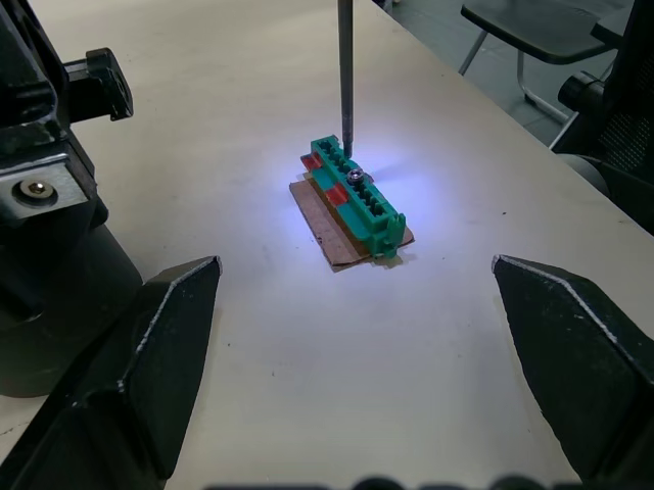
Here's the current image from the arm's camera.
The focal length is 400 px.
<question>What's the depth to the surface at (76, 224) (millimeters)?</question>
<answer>Roughly 74 millimeters</answer>
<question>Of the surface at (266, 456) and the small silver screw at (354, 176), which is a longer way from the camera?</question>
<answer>The small silver screw at (354, 176)</answer>
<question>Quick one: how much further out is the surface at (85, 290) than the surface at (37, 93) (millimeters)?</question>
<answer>Roughly 22 millimeters</answer>
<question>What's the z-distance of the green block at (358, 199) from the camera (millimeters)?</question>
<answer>Roughly 121 millimeters</answer>
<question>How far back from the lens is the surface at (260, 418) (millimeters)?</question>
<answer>Roughly 92 millimeters</answer>
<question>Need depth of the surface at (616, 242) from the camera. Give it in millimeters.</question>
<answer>Roughly 113 millimeters</answer>
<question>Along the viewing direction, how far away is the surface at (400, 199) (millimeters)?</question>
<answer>Roughly 131 millimeters</answer>
